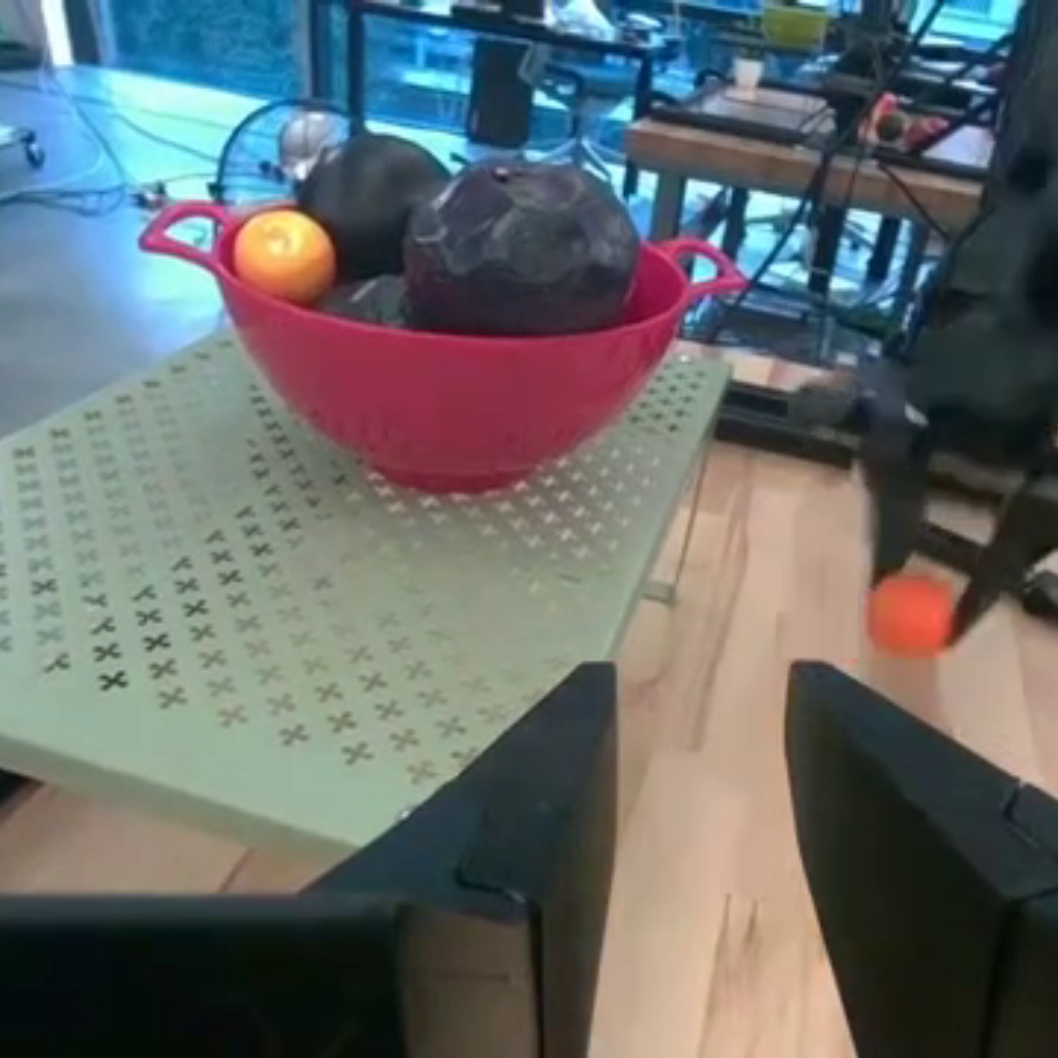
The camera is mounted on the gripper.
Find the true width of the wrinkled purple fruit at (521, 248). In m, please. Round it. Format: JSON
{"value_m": 0.07}

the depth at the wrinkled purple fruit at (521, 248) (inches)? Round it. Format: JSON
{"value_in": 10}

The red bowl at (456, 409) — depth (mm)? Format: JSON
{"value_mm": 266}

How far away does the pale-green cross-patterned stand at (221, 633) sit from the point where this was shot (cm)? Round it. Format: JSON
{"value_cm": 25}

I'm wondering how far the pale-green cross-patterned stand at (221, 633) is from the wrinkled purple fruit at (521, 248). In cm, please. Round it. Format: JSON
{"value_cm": 13}

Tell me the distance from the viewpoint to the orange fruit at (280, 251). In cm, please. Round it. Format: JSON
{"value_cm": 28}

